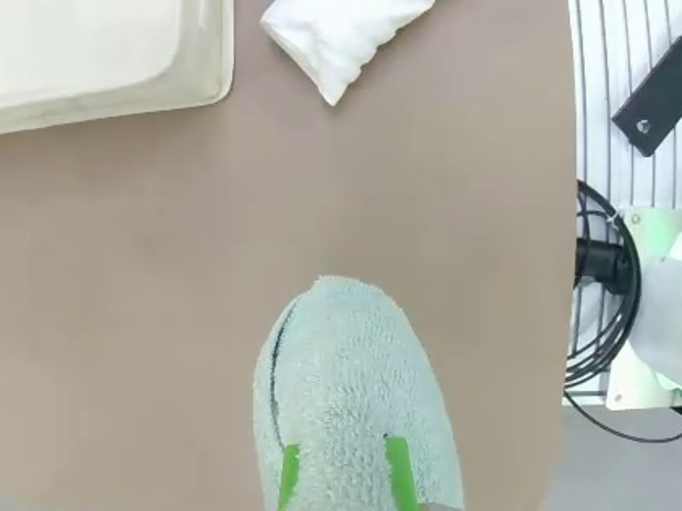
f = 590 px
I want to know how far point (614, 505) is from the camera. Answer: 128.0 cm
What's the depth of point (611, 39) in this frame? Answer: 59.5 cm
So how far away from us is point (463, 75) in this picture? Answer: 46.9 cm
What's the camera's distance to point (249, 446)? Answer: 52.5 cm
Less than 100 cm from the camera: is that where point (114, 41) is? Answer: yes
